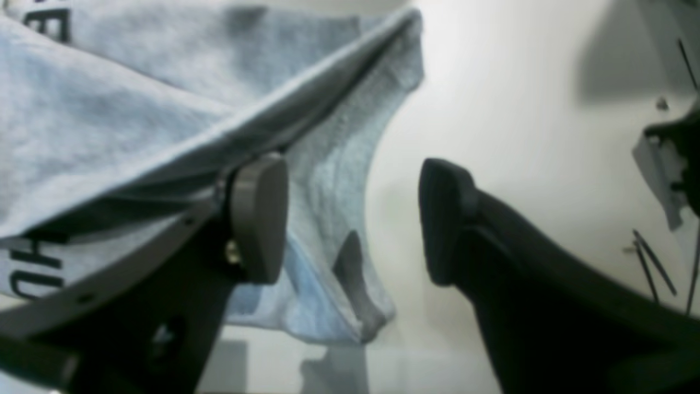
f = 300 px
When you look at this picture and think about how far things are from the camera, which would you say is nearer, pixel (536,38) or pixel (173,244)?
Pixel (173,244)
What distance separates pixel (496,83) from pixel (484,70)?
Approx. 1.0 cm
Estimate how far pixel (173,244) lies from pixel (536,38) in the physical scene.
Approx. 20.0 cm
